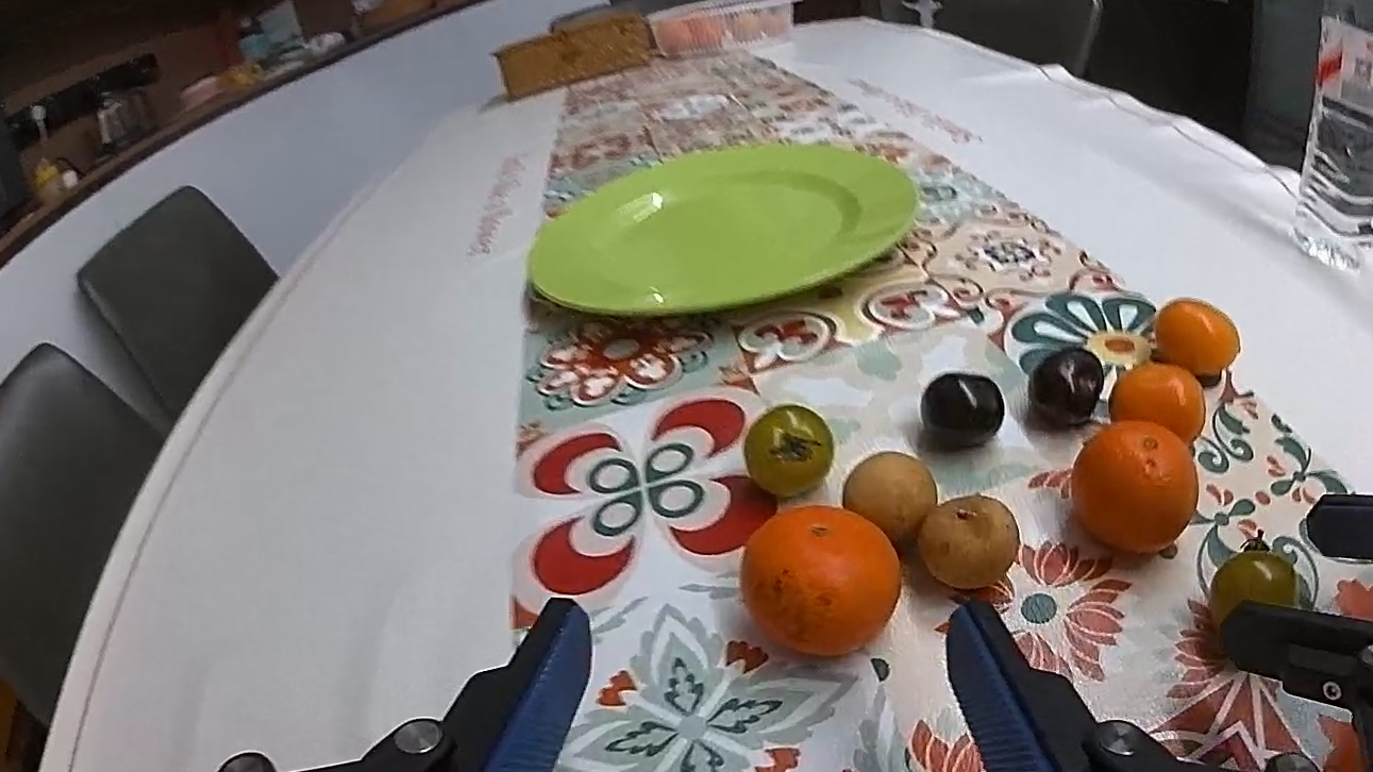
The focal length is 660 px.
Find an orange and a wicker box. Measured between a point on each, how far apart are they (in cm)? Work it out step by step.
Orange: pixel (819, 574), depth ~ 15.1 cm
Wicker box: pixel (601, 47), depth ~ 90.6 cm
Difference in the image plane ~ 73.1 cm
Depth difference = 90.6 - 15.1 = 75.5 cm
Distance = sqrt(difference in the image plane**2 + depth difference**2) = sqrt(73.1**2 + 75.5**2) = 105.1 cm
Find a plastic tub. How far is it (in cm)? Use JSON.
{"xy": [731, 22], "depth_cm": 91.5}
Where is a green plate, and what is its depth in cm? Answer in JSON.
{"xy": [742, 224], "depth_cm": 36.1}
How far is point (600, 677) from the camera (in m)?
0.170
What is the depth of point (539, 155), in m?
0.589
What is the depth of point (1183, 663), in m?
0.144
